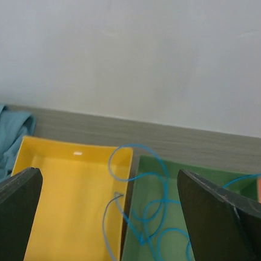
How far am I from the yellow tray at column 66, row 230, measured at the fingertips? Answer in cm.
Approximately 26.7 cm.

